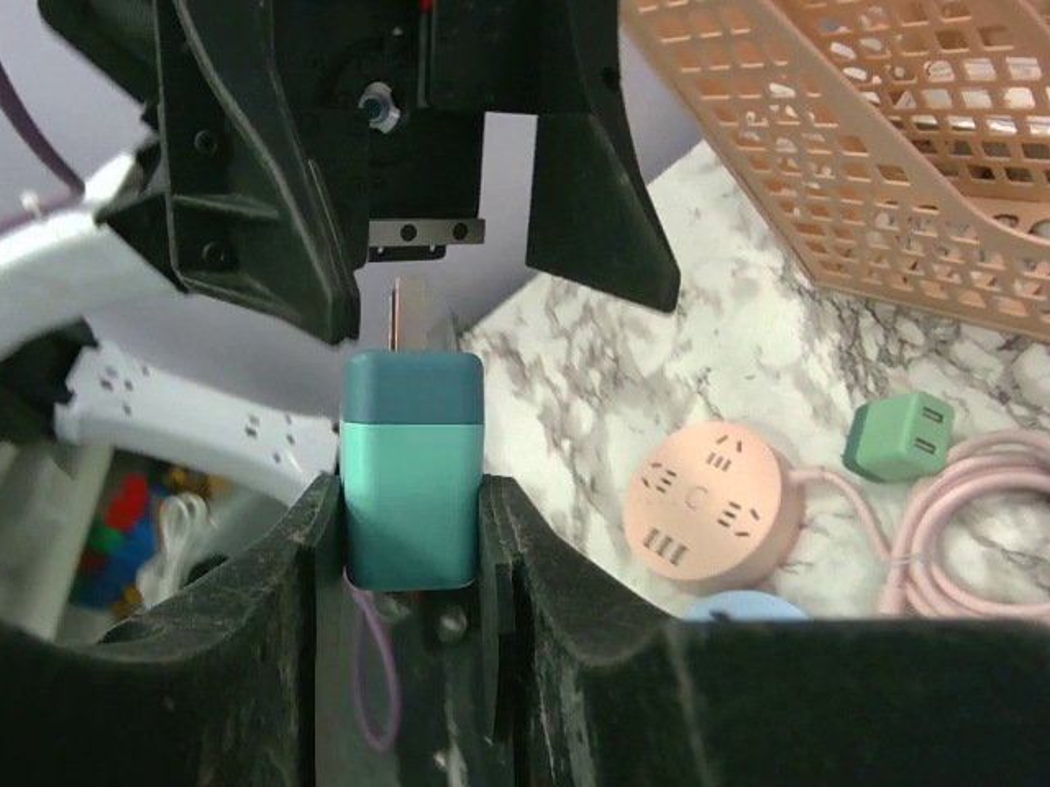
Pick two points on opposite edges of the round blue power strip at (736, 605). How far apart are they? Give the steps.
Actual size ≈ 5.5 cm
Edges: (693, 605), (793, 605)
Size in the image = 793 - 693 = 100 px
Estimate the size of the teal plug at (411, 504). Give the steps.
Actual size ≈ 4.4 cm
Edges: (411, 351), (411, 589)
Size in the image = 589 - 351 = 238 px
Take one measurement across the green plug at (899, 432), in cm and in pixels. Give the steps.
Actual size ≈ 4.5 cm
Edges: (899, 395), (899, 481)
Size in the image = 481 - 395 = 86 px
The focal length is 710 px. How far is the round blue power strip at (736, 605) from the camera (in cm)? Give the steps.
Distance from the camera = focal length × actual size / size in the image = 710 × 5.5 / 100 = 39.0 cm
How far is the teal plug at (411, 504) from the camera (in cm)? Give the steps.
Distance from the camera = focal length × actual size / size in the image = 710 × 4.4 / 238 = 13.1 cm
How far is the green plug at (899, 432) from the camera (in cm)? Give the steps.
Distance from the camera = focal length × actual size / size in the image = 710 × 4.5 / 86 = 37.2 cm
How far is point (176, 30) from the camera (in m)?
0.18
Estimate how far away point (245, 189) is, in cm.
18.5
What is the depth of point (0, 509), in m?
2.21
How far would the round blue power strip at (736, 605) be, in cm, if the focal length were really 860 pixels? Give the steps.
Distance from the camera = focal length × actual size / size in the image = 860 × 5.5 / 100 = 47.3 cm
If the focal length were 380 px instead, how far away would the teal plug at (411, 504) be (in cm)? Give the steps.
Distance from the camera = focal length × actual size / size in the image = 380 × 4.4 / 238 = 7.0 cm
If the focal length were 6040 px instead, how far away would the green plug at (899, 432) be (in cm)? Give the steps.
Distance from the camera = focal length × actual size / size in the image = 6040 × 4.5 / 86 = 316.0 cm
